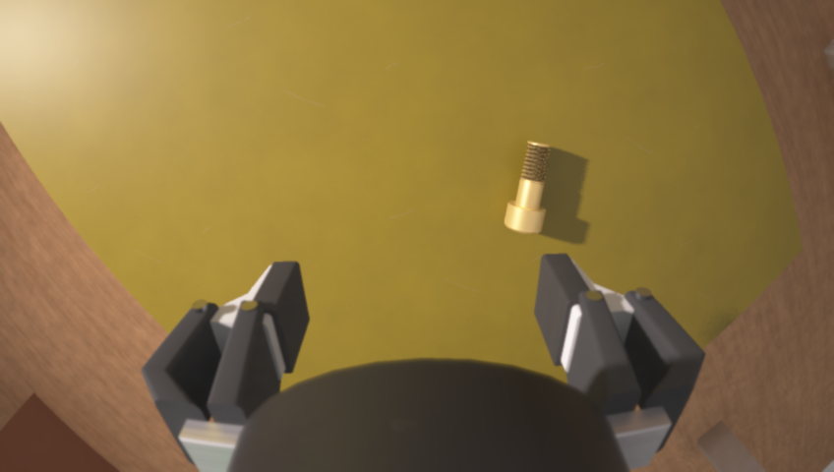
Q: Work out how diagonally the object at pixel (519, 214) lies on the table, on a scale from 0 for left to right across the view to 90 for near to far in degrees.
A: 82
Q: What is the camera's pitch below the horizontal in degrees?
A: 71
